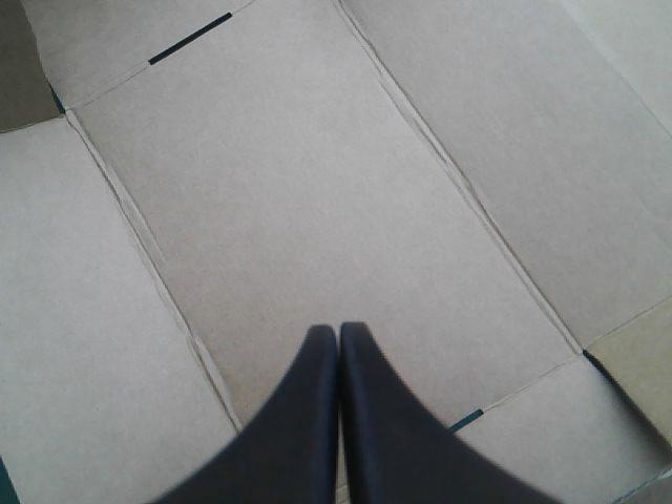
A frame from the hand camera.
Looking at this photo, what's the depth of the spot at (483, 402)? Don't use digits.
twenty-seven centimetres

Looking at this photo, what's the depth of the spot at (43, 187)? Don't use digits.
thirty-two centimetres

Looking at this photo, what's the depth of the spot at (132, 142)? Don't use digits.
thirty-two centimetres

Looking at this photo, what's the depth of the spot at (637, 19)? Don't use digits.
thirty centimetres

